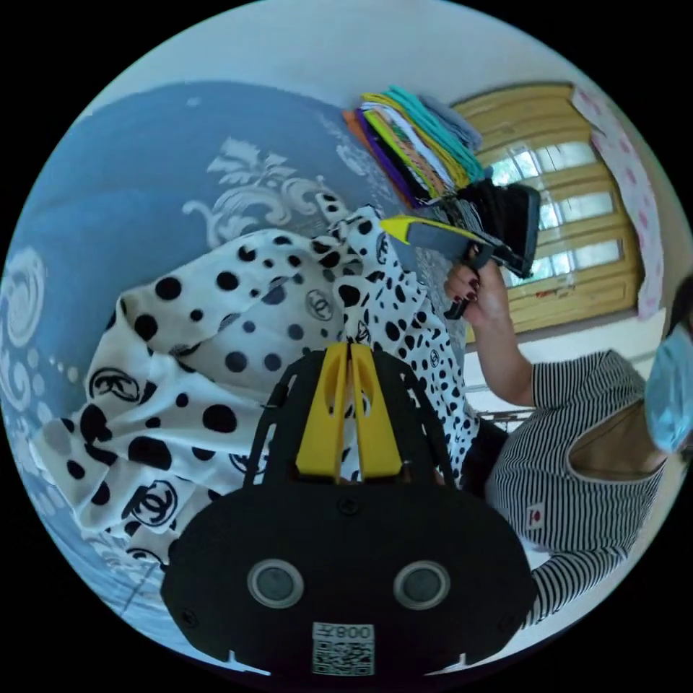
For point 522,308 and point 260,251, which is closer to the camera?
point 260,251

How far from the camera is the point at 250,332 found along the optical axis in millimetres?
234

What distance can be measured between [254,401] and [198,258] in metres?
0.193

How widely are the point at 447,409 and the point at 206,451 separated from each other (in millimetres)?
643

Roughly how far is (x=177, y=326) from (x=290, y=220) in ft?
0.861

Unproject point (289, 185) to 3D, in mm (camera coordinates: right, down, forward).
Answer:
(-117, -338, 315)

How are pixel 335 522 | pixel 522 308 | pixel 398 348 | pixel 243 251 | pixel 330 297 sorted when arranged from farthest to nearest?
pixel 522 308, pixel 398 348, pixel 330 297, pixel 243 251, pixel 335 522

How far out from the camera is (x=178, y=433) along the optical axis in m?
0.144

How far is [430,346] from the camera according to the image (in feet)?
1.875

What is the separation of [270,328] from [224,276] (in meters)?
0.091

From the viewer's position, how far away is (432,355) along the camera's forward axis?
57.4 cm

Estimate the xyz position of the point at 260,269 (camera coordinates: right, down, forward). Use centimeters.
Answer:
(-12.2, -11.6, 25.2)

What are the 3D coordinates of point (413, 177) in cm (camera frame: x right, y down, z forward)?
(28.3, -76.2, 65.1)

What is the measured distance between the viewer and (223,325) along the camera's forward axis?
0.211m

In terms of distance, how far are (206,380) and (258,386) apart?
65mm

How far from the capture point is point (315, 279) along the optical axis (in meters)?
0.318

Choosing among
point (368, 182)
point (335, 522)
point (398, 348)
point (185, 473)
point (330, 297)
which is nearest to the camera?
point (335, 522)

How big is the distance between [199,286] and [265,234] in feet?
0.412

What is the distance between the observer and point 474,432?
26.99 inches

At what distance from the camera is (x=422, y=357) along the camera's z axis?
1.754ft

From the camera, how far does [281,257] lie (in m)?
0.277

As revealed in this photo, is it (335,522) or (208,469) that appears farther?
(208,469)

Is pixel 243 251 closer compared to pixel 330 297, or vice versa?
pixel 243 251
